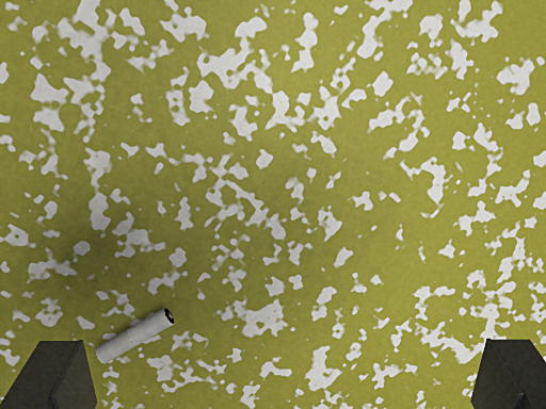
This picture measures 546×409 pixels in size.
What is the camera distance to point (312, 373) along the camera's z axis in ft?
0.97

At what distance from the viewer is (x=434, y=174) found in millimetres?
269

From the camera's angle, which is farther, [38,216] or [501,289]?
[501,289]

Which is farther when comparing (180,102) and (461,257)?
(461,257)

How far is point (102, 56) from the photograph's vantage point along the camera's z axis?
222 mm

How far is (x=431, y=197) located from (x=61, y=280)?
21.0 cm

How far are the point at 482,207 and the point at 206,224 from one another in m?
0.16

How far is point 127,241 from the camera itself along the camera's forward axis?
250 mm

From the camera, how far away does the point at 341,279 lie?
27.9 centimetres

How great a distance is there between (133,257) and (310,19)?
0.15m

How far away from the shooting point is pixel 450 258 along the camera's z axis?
0.29 metres

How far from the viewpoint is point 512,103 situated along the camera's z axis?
0.26 metres

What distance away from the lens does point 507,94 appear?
262 millimetres

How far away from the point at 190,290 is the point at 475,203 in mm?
174

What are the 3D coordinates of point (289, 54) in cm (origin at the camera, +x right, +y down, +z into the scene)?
(0.8, -7.5, 23.6)

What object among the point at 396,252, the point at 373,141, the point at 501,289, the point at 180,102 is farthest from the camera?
the point at 501,289

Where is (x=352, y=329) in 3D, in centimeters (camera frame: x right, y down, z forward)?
(4.9, 7.7, 29.1)
